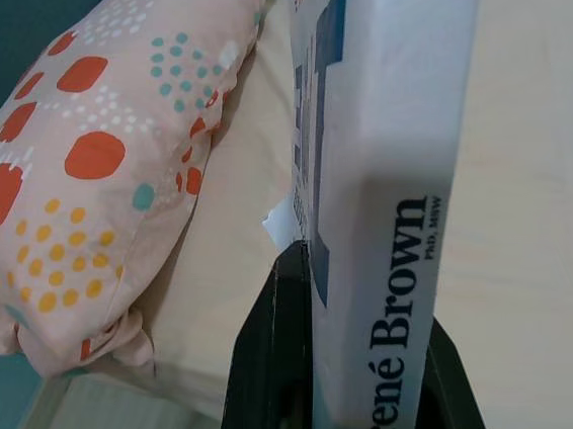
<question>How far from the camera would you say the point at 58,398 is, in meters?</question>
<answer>0.99 meters</answer>
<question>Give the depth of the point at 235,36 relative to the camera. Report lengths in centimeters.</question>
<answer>55 centimeters</answer>
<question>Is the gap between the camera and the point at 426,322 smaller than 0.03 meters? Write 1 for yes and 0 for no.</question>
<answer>0</answer>
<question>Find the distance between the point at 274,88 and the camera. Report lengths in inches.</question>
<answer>22 inches</answer>
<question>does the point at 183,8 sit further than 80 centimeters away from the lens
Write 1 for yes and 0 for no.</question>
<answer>0</answer>
